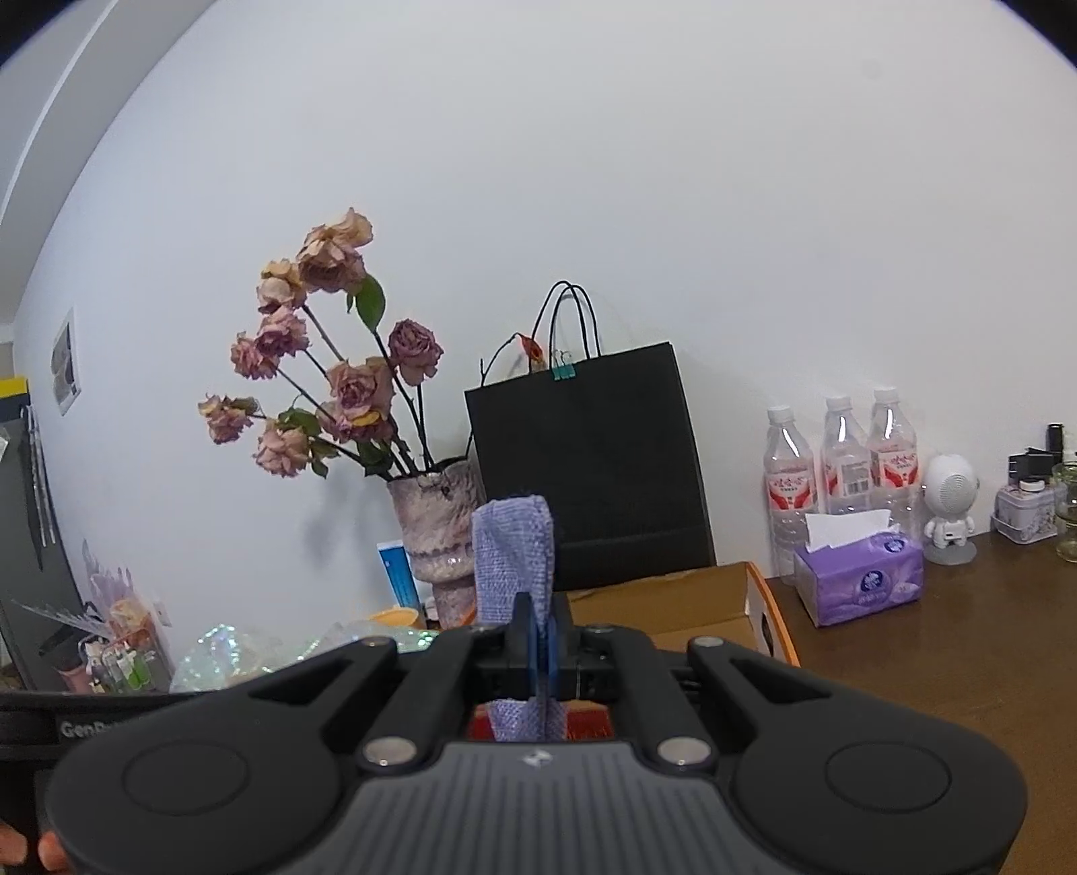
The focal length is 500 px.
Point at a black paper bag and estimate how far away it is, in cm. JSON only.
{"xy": [604, 441], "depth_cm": 54.0}
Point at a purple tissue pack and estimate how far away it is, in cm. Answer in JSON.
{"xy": [869, 575], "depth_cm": 43.1}
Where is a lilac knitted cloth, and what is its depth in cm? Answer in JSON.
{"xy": [513, 530], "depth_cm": 13.9}
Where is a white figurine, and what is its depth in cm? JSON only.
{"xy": [951, 484], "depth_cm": 45.0}
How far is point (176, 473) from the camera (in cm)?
103.2
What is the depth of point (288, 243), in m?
0.754
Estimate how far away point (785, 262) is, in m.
0.524
